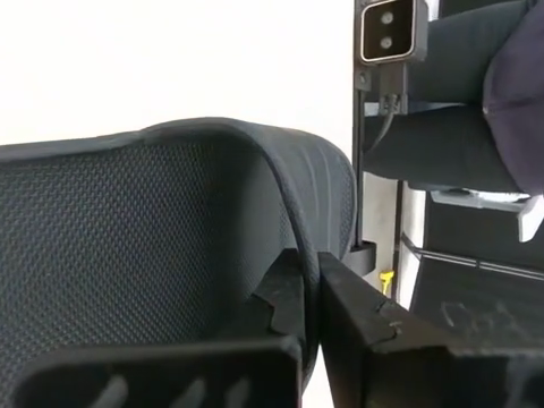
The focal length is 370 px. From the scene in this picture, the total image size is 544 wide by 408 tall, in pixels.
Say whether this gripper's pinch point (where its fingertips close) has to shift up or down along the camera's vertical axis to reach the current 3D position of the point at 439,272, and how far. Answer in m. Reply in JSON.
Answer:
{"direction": "down", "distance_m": 0.400}

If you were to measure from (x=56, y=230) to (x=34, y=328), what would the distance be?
0.030 meters

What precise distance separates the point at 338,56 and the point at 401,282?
221.1 cm

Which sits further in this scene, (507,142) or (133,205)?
(507,142)

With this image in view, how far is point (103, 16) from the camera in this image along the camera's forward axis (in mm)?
168

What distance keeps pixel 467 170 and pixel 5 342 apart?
0.741m

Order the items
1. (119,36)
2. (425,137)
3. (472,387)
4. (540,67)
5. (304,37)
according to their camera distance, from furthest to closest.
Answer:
(425,137), (540,67), (304,37), (119,36), (472,387)

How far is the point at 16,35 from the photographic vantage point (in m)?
0.146

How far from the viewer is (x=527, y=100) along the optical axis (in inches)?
22.50

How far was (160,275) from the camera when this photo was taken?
0.414 ft

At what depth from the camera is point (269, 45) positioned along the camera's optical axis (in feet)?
0.780

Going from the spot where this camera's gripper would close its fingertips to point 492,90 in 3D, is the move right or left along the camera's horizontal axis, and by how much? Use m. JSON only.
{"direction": "right", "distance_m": 0.363}

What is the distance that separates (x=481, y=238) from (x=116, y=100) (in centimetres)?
228.0

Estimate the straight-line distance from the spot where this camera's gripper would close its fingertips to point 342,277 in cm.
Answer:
2.3

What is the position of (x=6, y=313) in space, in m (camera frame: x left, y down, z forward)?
(0.078, 0.032, 0.108)

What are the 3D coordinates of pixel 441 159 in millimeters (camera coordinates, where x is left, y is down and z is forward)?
(-334, -88, 712)

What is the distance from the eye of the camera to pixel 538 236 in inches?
72.83

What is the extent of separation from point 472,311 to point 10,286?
2.348 m

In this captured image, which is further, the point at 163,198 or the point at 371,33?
the point at 371,33

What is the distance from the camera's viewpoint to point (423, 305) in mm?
2242

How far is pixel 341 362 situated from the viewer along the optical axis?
0.245ft

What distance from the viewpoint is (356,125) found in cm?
31.7

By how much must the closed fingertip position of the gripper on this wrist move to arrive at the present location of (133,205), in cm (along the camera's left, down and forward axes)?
(5.8, -2.0, 1.3)

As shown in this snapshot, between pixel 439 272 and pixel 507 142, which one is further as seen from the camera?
pixel 439 272

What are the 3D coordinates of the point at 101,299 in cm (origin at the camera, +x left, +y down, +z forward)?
(5.5, 3.1, 11.8)

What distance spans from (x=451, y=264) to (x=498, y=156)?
1.727 metres

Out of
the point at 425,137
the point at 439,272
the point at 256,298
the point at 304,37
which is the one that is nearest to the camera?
the point at 256,298
